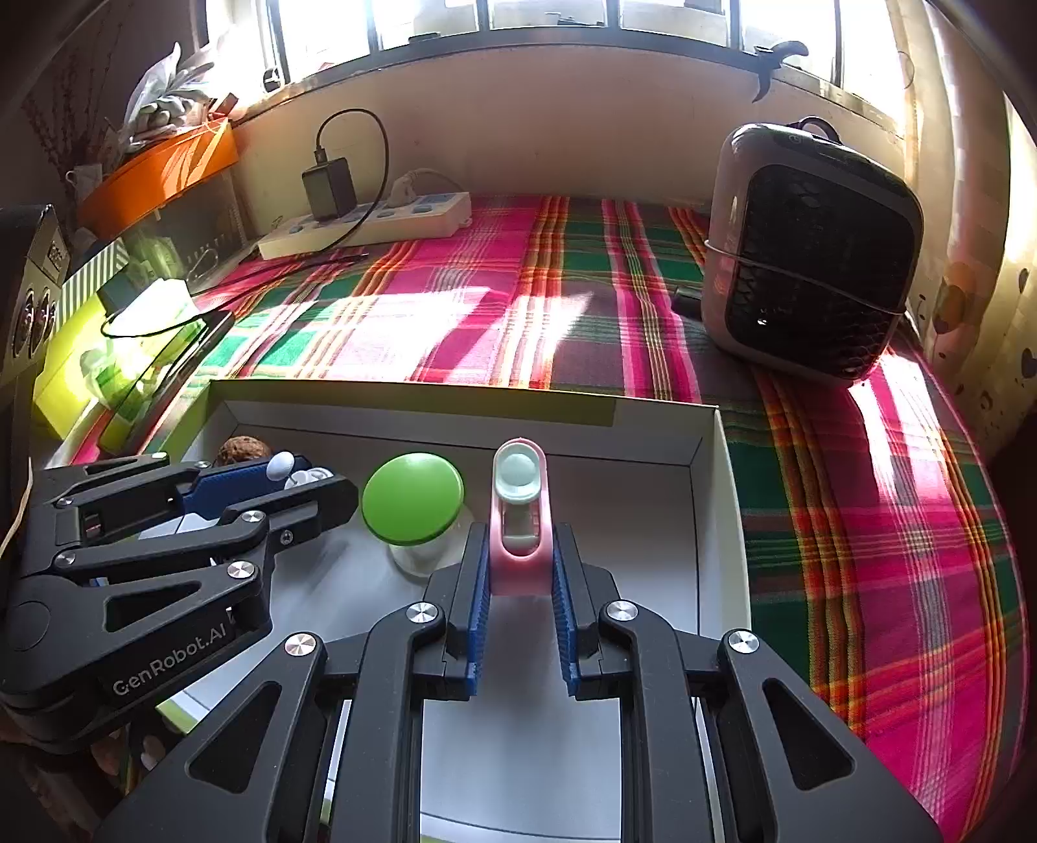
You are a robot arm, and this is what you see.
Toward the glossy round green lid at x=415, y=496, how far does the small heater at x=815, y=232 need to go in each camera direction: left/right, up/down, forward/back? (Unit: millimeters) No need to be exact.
left: 167 millimeters, down: 111 millimeters, back: 5 millimeters
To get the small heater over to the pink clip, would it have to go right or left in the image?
left
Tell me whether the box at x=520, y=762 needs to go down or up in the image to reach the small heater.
up
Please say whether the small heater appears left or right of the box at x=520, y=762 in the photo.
right
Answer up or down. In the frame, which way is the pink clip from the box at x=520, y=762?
up
